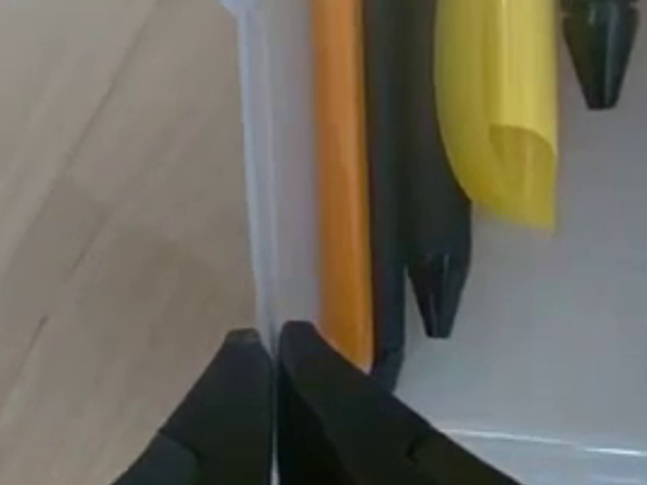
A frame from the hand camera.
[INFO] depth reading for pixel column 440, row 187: 10.9 centimeters
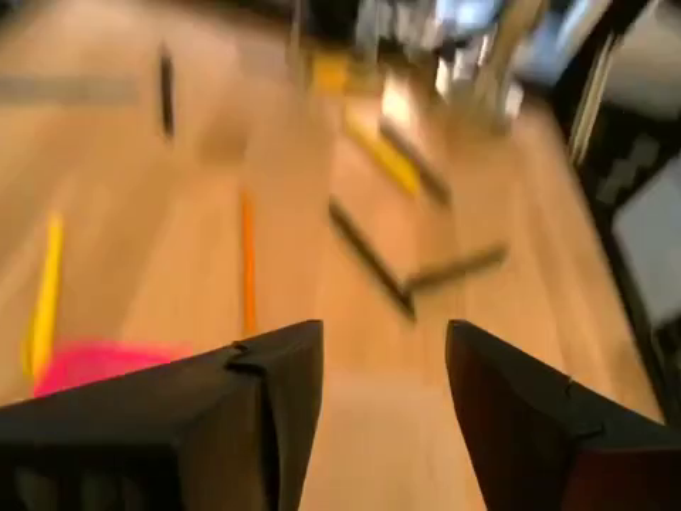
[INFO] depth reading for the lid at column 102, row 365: 29.5 centimeters
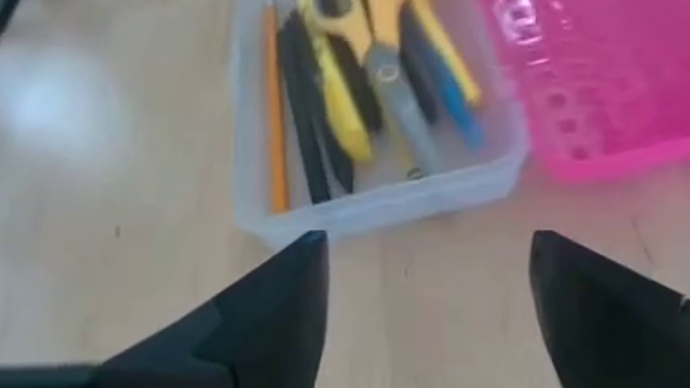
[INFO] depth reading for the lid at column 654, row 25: 25.9 centimeters
